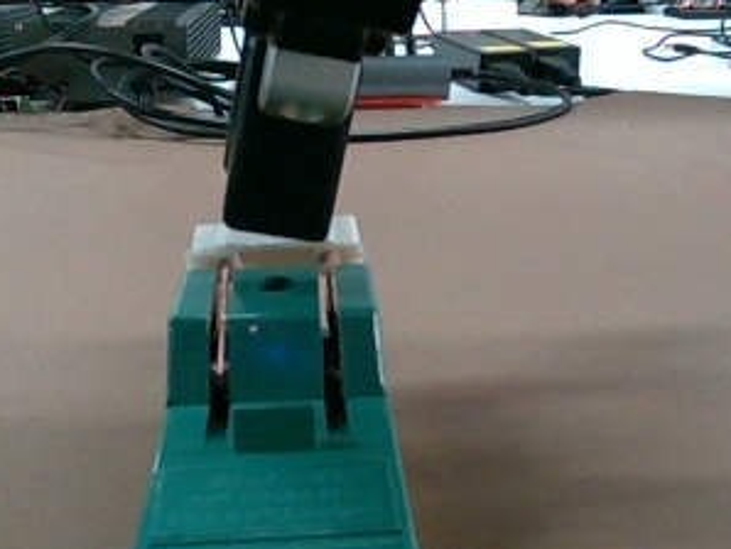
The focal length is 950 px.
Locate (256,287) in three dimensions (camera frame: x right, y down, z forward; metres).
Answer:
(-0.022, 0.003, 0.197)

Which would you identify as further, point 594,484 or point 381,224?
point 381,224

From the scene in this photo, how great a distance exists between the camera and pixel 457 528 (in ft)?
0.647

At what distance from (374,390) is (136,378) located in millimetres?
105

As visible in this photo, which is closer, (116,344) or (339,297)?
(339,297)

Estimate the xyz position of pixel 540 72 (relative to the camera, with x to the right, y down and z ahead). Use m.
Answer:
(0.134, -0.154, 0.725)

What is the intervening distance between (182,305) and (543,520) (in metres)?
0.087

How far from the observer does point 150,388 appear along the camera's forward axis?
0.260 metres

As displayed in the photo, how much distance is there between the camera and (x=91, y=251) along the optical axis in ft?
1.205

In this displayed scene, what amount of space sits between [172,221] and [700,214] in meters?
0.222

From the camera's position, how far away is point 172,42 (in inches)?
26.02

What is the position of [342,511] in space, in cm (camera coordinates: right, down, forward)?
(-0.4, 3.8, 15.1)

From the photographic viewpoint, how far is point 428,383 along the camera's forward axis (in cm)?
25.9

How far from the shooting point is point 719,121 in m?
0.567

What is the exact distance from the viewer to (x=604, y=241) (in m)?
0.368

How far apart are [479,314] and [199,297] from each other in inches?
5.16

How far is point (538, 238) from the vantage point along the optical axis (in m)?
0.373

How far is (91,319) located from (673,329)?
0.182m

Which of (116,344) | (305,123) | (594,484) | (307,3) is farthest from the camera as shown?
(116,344)

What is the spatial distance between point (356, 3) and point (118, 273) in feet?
0.677

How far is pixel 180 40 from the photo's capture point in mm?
661

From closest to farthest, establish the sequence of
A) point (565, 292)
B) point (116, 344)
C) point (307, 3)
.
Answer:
point (307, 3)
point (116, 344)
point (565, 292)

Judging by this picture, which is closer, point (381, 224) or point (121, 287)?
point (121, 287)
